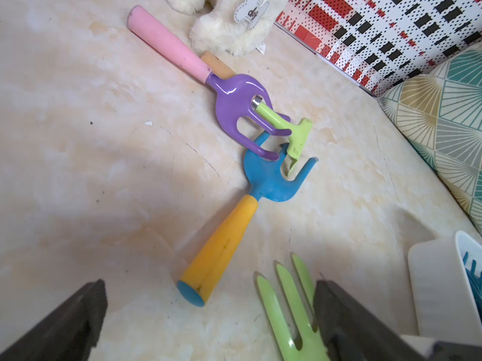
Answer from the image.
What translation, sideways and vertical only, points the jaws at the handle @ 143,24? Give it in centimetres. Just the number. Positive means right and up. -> [-6.9, 10.6]
